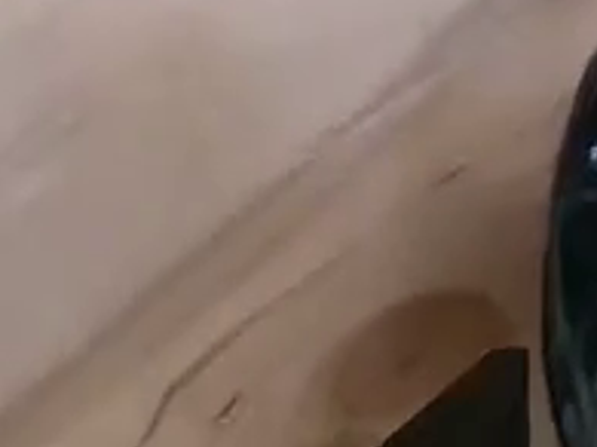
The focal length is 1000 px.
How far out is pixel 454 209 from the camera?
0.126 metres

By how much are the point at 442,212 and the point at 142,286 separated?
0.036 meters

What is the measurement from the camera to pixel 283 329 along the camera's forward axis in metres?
0.122

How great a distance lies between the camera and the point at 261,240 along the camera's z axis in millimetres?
121

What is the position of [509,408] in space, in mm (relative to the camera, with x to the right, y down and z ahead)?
(19, 17, 88)

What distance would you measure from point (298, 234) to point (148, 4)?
0.100 ft

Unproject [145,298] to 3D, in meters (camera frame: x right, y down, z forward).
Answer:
(-0.016, 0.008, 0.119)

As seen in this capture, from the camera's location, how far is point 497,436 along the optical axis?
8.2cm

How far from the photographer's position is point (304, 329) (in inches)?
4.84

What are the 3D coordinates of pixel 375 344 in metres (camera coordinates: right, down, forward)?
(0.010, 0.015, 0.125)

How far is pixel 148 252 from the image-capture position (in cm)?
11.8

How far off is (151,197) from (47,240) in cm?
1.2

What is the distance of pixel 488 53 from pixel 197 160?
0.125 feet

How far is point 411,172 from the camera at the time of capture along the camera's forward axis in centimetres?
12.4

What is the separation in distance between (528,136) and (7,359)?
6.6 centimetres

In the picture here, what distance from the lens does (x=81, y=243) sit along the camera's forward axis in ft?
0.383

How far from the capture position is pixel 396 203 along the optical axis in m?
0.124
